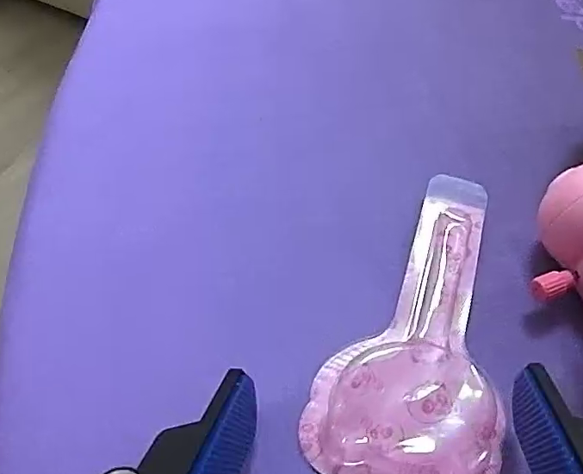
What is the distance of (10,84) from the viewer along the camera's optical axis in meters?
1.08

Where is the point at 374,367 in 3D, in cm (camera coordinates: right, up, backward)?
(2.1, -3.3, -13.1)

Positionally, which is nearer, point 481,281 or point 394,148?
point 481,281

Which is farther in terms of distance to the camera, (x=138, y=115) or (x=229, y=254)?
(x=138, y=115)

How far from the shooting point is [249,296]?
14.7 centimetres

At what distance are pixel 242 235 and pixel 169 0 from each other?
0.17 metres

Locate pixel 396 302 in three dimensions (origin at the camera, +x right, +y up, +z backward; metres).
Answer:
(0.029, -0.018, -0.144)

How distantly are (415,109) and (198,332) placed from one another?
11.9cm

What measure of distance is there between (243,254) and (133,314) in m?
0.04

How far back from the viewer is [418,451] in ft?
0.38

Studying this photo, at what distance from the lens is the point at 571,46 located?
0.24 meters

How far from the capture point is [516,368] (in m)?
0.13

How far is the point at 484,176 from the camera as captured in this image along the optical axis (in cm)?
17.5

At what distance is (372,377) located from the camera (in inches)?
5.10

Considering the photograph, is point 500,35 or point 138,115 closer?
point 138,115

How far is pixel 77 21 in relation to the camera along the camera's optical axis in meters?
1.23

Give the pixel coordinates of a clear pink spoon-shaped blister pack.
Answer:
(413, 382)

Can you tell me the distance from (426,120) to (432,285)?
0.250 feet
